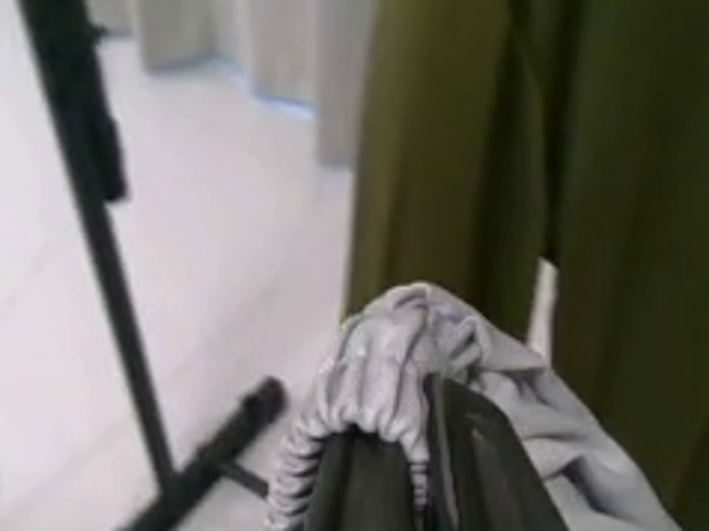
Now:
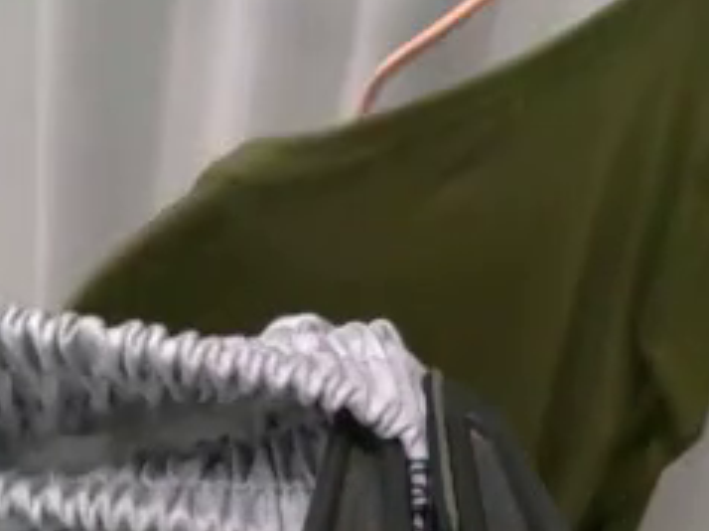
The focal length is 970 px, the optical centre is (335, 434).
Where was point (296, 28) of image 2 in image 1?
out of view
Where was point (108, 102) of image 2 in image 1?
out of view
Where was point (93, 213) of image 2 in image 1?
out of view
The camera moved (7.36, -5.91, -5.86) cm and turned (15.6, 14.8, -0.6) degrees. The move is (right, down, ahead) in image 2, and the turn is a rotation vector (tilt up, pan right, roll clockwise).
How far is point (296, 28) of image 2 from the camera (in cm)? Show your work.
Same point in image 1: out of view, so can't triangulate
Depth by eye ~ 107.2 cm
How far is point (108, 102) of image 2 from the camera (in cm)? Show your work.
Same point in image 1: out of view, so can't triangulate
Depth by eye ~ 123.2 cm
